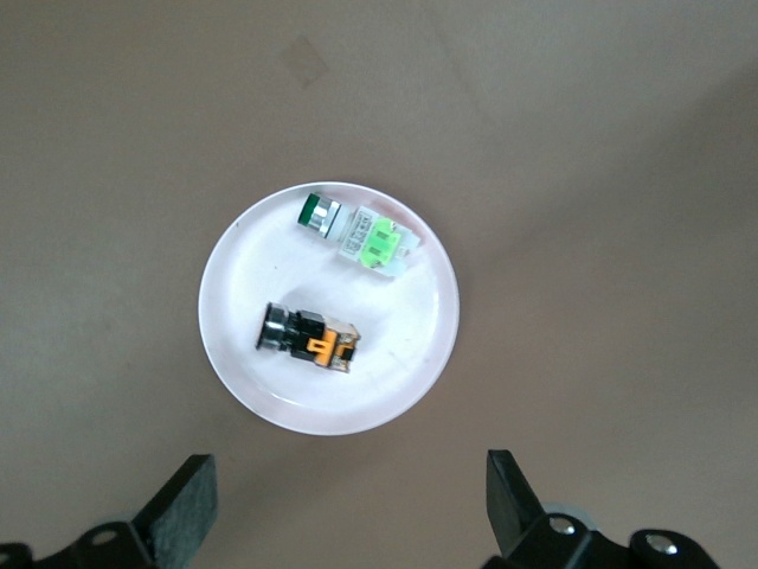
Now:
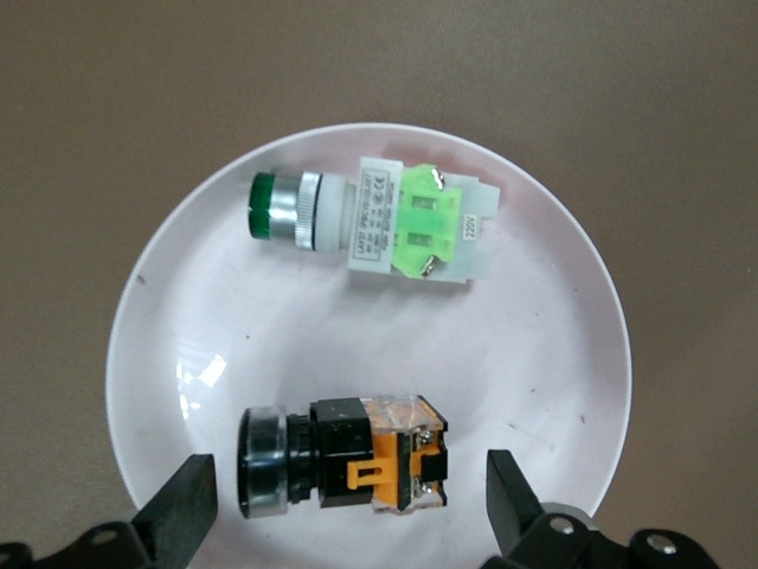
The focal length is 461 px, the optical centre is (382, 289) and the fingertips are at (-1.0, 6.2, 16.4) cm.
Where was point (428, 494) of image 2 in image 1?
[340, 366]
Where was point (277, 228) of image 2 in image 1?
[313, 222]
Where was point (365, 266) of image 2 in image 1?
[346, 255]
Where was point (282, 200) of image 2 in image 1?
[319, 211]
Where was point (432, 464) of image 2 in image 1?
[347, 352]
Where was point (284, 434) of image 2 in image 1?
[286, 318]
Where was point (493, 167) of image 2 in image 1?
[420, 228]
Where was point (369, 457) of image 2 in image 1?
[320, 339]
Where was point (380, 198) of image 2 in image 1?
[363, 227]
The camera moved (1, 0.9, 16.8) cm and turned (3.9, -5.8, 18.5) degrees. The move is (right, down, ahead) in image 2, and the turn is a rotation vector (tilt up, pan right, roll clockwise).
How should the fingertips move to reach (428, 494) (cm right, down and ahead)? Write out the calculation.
Same point in image 1: (340, 366)
Lens distortion: small
Without the rotation = (340, 366) rotated by (-3.9, 5.8, -18.5) degrees = (418, 400)
Parallax in y = 400 - 494 = -94 px
Pixels from centre = 400 - 289 = 111 px
Depth = (focal length * move down - pixels from centre * move ahead) / parallax = (461 * 0.9 - 111 * 16.8) / (-94) = (414.9 - 1864.8) / (-94) = -1449.9 / (-94) = 15.4 cm
Right of the camera = (x - centre x) * depth / focal length = (428 - 382) * 15.4 / 461 = 1.5 cm
Down from the camera = (y - centre y) * depth / focal length = (494 - 289) * 15.4 / 461 = 6.8 cm
From the fingertips = (right, down, depth) - fingertips = (1.5, 6.8, 15.4) - (-1.0, 6.2, 16.4) = (2.5, 0.6, -1.0) cm
Is that point where the fingertips would close? maybe
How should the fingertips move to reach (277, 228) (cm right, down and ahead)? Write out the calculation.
Same point in image 1: (313, 222)
Lens distortion: small
Without the rotation = (313, 222) rotated by (-3.9, 5.8, -18.5) degrees = (347, 271)
Parallax in x = 347 - 277 = 70 px
Pixels from centre = 347 - 382 = -35 px
Depth = (focal length * move right - pixels from centre * move ahead) / parallax = (461 * 1 - (-35) * 16.8) / 70 = (461 - (-588)) / 70 = 1049 / 70 = 15.0 cm
Right of the camera = (x - centre x) * depth / focal length = (277 - 382) * 15.0 / 461 = -3.4 cm
Down from the camera = (y - centre y) * depth / focal length = (228 - 289) * 15.0 / 461 = -2.0 cm
From the fingertips = (right, down, depth) - fingertips = (-3.4, -2.0, 15.0) - (-1.0, 6.2, 16.4) = (-2.4, -8.2, -1.4) cm
Is that point where the fingertips would close? no
